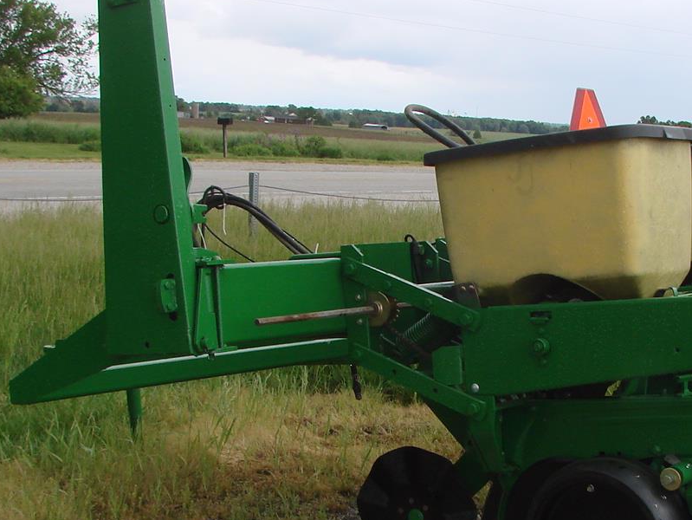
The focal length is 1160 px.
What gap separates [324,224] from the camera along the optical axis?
12.3 metres

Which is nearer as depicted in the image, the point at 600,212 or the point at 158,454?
the point at 600,212

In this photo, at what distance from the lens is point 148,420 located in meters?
6.01

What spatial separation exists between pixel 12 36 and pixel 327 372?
49.5m

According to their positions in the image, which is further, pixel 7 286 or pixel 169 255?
pixel 7 286

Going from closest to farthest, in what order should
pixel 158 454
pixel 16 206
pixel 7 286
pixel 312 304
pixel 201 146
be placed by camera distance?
pixel 312 304 → pixel 158 454 → pixel 7 286 → pixel 16 206 → pixel 201 146

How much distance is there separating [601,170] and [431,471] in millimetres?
1190

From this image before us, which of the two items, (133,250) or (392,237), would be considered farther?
(392,237)

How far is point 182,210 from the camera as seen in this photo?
3.47m

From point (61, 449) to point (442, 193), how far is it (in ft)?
9.26

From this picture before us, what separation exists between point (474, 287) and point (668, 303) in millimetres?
690

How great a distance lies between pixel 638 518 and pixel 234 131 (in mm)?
42588

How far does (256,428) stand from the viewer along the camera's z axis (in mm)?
6059

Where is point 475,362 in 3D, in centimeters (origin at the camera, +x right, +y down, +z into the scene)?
(39, 31, 347)

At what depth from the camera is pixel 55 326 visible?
7.61 meters

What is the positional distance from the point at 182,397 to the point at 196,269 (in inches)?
119

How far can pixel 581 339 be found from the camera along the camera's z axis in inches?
126

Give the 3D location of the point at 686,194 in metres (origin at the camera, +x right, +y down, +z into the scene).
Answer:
(1.02, -0.20, 3.40)

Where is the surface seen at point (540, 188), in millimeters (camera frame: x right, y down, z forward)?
(551, -203, 3261)

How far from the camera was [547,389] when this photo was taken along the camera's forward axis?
11.1 feet

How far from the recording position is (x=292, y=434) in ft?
19.8

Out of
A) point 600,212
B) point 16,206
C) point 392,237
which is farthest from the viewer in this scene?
point 16,206

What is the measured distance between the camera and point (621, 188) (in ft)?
10.2
